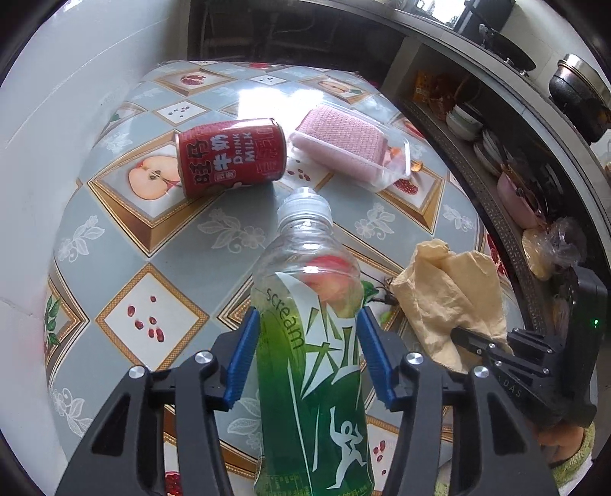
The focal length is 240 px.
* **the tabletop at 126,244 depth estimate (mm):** 156
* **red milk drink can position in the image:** 231,157
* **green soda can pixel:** can't see any green soda can
